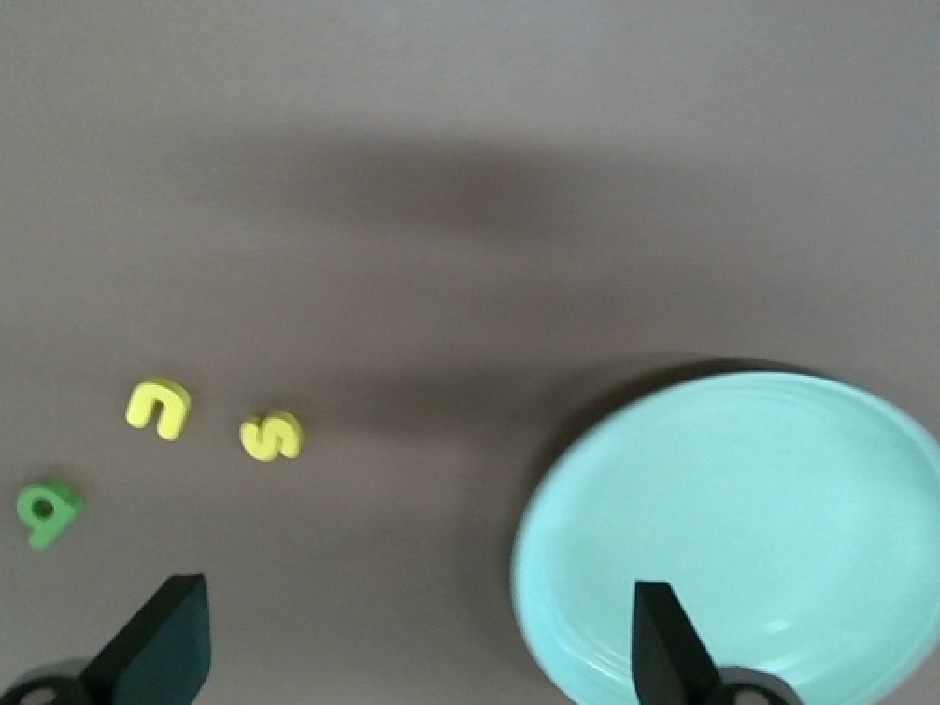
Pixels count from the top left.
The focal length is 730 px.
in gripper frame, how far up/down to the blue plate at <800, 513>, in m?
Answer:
0.042 m down
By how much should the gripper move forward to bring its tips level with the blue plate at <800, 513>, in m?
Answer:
0.163 m
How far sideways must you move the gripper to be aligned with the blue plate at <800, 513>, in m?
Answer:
0.162 m to the right
